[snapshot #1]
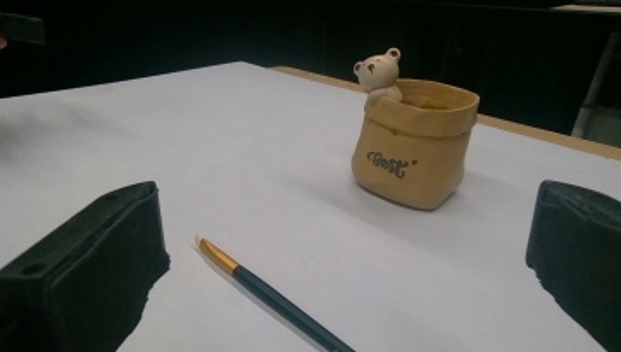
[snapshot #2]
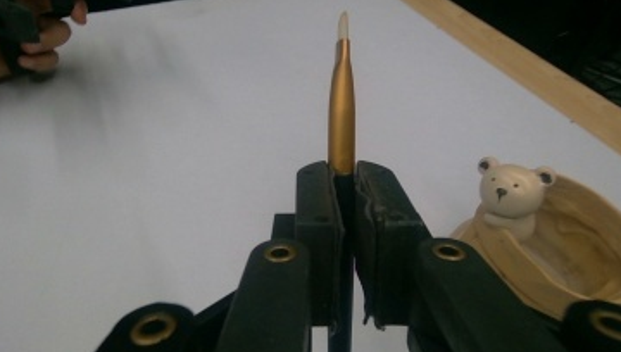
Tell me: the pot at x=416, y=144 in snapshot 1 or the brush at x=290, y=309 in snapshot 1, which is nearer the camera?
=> The brush.
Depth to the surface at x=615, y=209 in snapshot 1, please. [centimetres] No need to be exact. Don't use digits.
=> Seven centimetres.
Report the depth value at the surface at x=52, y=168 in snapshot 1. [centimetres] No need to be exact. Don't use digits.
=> Thirty-three centimetres.
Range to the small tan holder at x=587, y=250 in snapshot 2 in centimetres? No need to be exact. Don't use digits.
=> Twenty-one centimetres.
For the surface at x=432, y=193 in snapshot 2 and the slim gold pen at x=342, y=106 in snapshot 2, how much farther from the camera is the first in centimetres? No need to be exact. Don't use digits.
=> Twenty-one centimetres.
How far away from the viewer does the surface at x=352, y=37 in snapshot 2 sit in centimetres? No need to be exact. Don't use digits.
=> Forty-five centimetres.
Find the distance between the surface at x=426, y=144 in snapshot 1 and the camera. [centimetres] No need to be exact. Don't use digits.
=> Twenty-five centimetres.
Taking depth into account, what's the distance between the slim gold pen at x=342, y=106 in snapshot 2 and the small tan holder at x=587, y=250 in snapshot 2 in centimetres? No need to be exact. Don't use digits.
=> Twenty-one centimetres.
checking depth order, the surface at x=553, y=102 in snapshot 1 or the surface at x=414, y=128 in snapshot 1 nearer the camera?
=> The surface at x=414, y=128 in snapshot 1.
